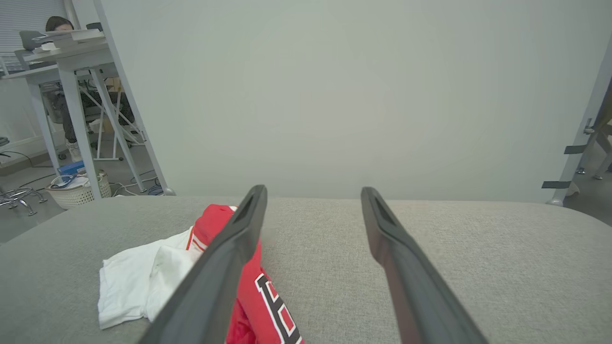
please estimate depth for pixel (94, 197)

1148 mm

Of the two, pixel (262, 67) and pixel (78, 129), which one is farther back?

pixel (78, 129)

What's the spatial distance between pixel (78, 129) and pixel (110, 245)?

1005 mm

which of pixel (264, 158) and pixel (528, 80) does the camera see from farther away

pixel (264, 158)

